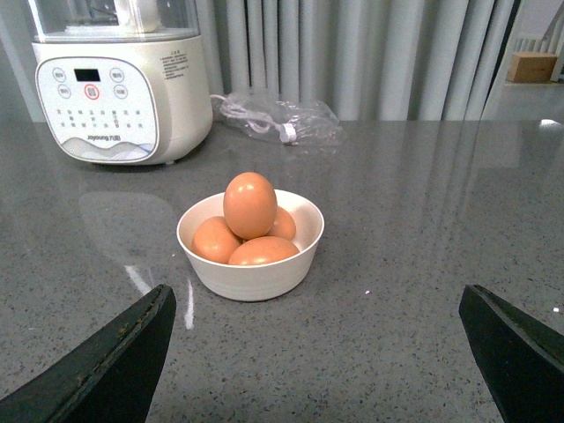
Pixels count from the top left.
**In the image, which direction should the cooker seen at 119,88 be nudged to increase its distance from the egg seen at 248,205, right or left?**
left

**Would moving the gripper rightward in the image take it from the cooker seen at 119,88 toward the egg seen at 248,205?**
yes

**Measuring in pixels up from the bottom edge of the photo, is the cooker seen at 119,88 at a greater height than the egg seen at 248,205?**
yes

